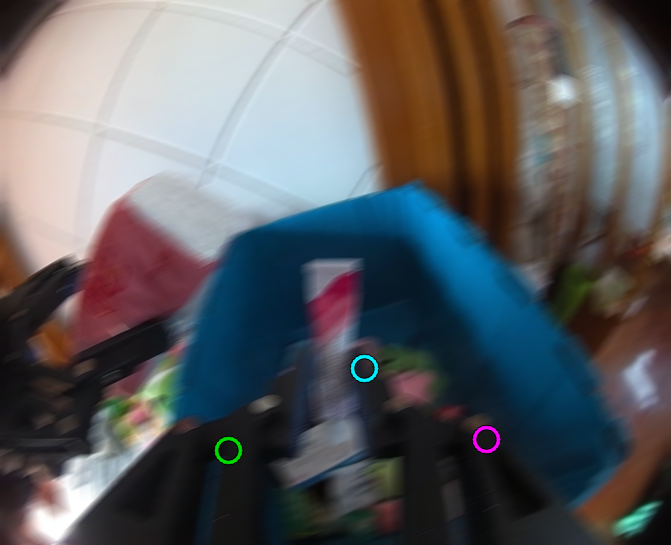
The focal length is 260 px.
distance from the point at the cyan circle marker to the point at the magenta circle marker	2 in.
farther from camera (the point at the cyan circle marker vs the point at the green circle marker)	The point at the cyan circle marker.
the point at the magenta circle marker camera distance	2 in.
